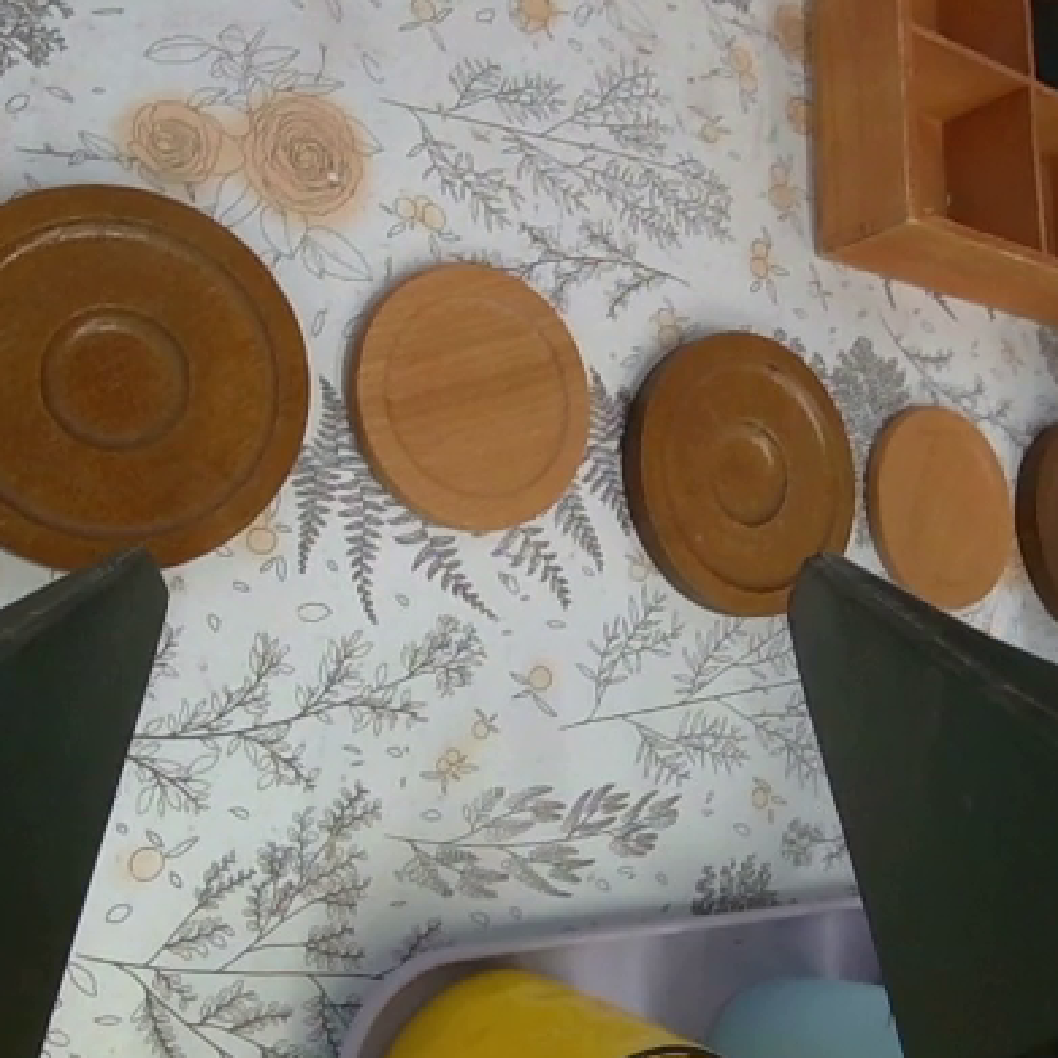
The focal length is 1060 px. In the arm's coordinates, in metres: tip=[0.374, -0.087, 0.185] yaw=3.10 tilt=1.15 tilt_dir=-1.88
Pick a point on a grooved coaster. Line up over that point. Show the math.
Grooved coaster: at (104, 385)
Spot straight below the gripper: (169, 613)
Gap right in the image ≈ -0.024 m
Gap up in the image ≈ 0.061 m
Image right, in the arm's axes = (cos(yaw), sin(yaw)) = (cos(3.10), sin(3.10)) = (-0.999, 0.042)
Image up, in the arm's axes = (-sin(yaw), cos(yaw)) = (-0.042, -0.999)
Move = gap right × image right + gap up × image up = -0.024 × (-0.999, 0.042) + 0.061 × (-0.042, -0.999) = (0.021, -0.062) m
Target = tip + move = (0.374, -0.087) + (0.021, -0.062) = (0.395, -0.149) m
Distance to move = √(0.021² + (-0.062)²) = 0.065 m
Lined up already (within 0.02 m)? 0.065 ≥ 0.02, so no
